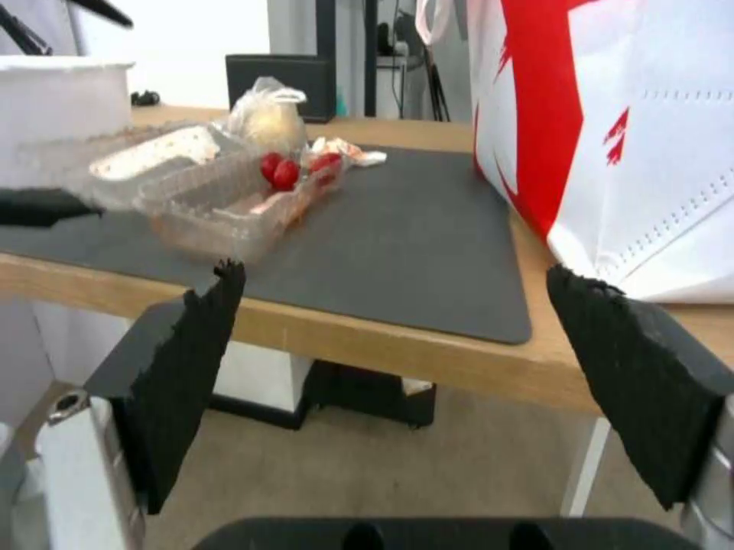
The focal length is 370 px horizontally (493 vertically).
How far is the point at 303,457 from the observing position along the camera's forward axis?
1158 millimetres

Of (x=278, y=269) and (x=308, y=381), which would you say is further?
(x=308, y=381)

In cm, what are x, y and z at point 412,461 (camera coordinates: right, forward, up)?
(14.0, 115.4, -43.9)

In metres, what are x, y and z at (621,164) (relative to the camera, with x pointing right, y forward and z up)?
(0.148, 0.214, 0.048)

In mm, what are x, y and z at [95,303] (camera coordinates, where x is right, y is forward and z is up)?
(-200, 271, -16)

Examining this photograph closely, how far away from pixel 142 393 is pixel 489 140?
0.321 meters

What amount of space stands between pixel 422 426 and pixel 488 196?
967 millimetres

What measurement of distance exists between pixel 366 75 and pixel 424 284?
4.405 ft

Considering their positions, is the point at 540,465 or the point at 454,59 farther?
the point at 454,59

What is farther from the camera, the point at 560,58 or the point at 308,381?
the point at 308,381

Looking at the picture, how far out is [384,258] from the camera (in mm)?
284

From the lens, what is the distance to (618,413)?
0.309 feet

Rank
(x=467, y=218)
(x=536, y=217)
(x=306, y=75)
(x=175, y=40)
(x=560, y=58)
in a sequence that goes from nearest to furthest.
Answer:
1. (x=560, y=58)
2. (x=536, y=217)
3. (x=467, y=218)
4. (x=306, y=75)
5. (x=175, y=40)

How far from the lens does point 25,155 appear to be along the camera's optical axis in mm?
358

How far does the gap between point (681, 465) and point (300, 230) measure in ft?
0.901

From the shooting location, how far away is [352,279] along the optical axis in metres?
0.262

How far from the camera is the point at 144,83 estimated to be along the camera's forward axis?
960mm

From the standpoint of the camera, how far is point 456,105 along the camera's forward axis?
2880mm

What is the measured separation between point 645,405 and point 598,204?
168 millimetres

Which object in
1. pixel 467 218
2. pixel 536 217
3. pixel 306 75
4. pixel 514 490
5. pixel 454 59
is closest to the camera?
pixel 536 217

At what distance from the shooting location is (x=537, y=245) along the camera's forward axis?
30.9 cm

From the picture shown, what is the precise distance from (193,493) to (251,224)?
42.05 inches

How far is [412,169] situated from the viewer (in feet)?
1.538
